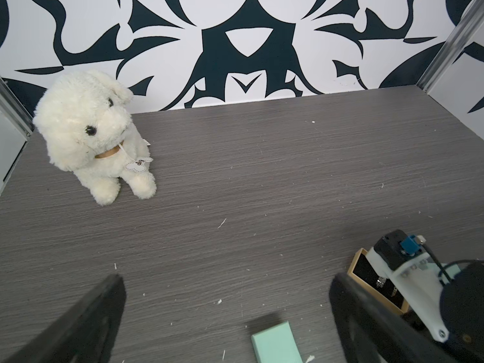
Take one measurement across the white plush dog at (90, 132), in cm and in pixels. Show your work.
True size ~ 22.2 cm
Opposite edges: (72, 72), (111, 202)
Apparent size = sqrt((111 - 72)**2 + (202 - 72)**2) = 136 px
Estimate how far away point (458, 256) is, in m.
0.37
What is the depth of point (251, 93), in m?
0.65
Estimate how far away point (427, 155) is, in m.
0.51
